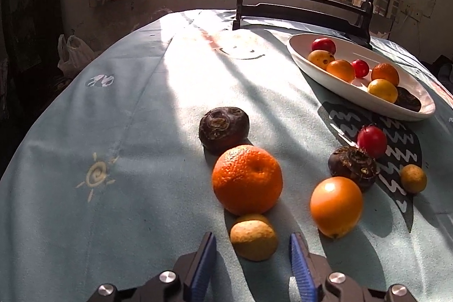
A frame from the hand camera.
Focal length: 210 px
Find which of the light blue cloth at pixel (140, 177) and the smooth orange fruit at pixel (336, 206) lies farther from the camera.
The light blue cloth.

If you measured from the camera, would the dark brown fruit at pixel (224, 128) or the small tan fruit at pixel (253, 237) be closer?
The small tan fruit.

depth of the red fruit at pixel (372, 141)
17 cm.

